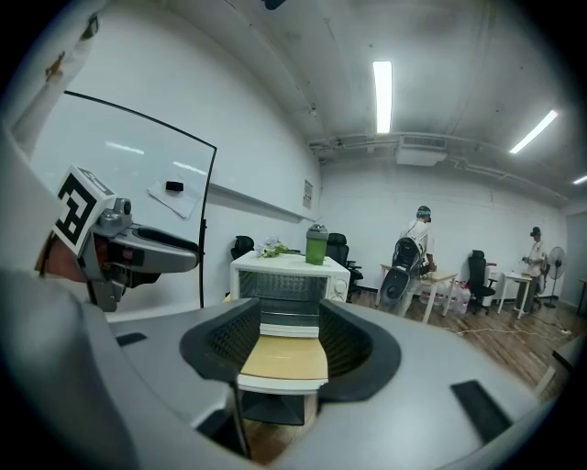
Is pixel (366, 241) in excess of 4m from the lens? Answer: no
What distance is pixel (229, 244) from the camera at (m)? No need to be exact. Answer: Close to 1.5m.
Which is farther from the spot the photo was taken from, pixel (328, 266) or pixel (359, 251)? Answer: Pixel (359, 251), I'd say.
